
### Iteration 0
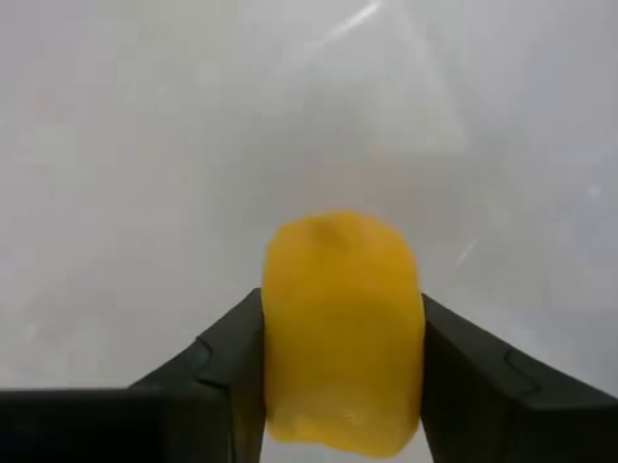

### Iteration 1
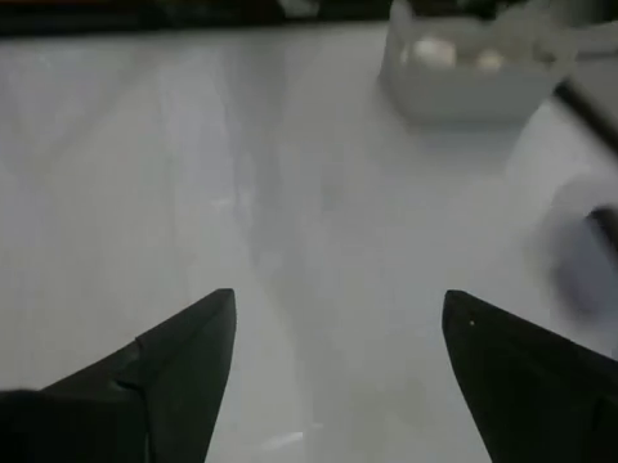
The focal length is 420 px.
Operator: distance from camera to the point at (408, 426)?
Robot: about 29.5 cm
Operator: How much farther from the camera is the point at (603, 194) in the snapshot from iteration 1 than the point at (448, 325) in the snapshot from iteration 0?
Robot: 31.4 cm
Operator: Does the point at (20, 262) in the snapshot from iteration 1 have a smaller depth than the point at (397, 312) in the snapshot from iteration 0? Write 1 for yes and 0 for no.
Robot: 0
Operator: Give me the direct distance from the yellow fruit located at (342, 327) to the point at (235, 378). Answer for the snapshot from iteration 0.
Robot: about 2.8 cm
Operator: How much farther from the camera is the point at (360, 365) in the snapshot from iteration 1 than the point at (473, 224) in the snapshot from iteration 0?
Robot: 14.6 cm
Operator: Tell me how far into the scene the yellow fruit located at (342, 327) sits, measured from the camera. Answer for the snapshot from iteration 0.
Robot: about 8.2 cm
